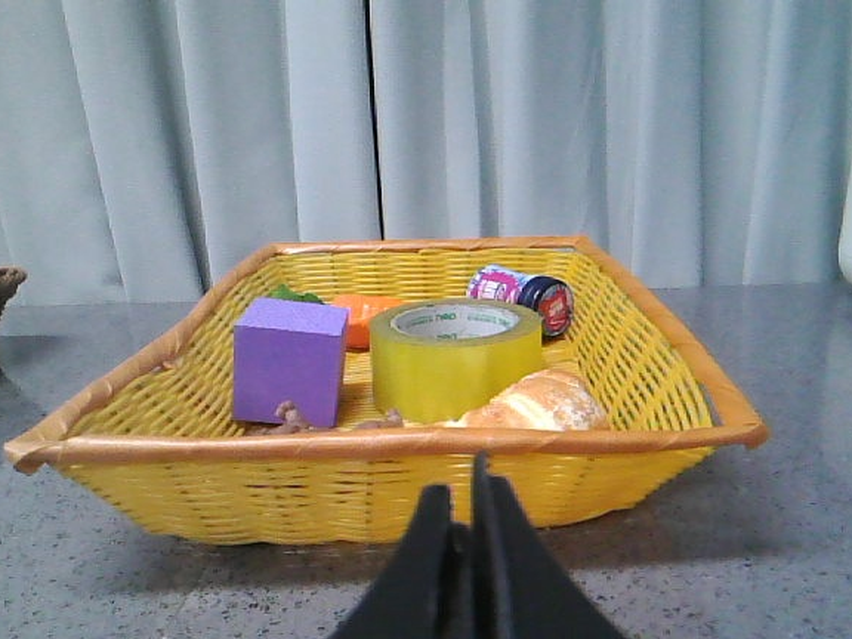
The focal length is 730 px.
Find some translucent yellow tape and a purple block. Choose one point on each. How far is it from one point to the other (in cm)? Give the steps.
Translucent yellow tape: at (459, 360), depth ≈ 41.3 cm
Purple block: at (292, 363), depth ≈ 41.8 cm
Difference across the image ≈ 9.6 cm
Depth difference = 41.8 − 41.3 = 0.5 cm
Straight-line distance = √(difference across the image² + depth difference²) = √(9.6² + 0.5²) = 9.6 cm
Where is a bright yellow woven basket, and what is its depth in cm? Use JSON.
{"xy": [385, 481], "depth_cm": 28.0}
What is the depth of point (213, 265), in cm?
78.0
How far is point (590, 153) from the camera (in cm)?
74.2
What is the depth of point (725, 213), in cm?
75.9
